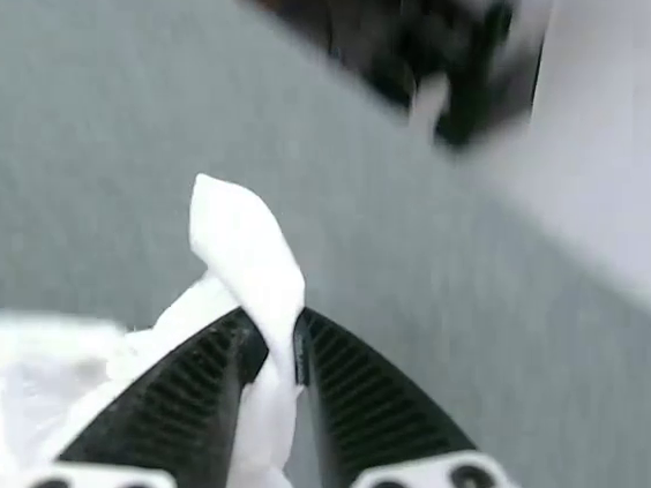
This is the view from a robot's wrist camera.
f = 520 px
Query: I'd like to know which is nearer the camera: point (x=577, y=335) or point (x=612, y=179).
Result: Point (x=577, y=335).
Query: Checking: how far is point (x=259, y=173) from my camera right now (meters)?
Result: 0.399 meters.
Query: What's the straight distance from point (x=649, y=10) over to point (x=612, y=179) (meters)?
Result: 0.306 meters.
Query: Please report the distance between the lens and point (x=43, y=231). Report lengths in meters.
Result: 0.328 meters.
